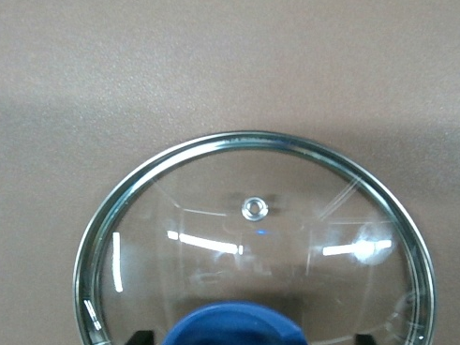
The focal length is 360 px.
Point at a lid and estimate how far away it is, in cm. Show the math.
Location: (267, 219)
Opposite edges: (93, 216), (432, 333)
Size in the image = sqrt((432 - 93)^2 + (333 - 216)^2) = 359 px
Physical size ≈ 17.3 cm
Distance = focal length * physical size / size in the image = 360 * 17.3 / 359 = 17.3 cm
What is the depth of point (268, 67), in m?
0.156
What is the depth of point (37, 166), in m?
0.168
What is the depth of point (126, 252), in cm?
17.5
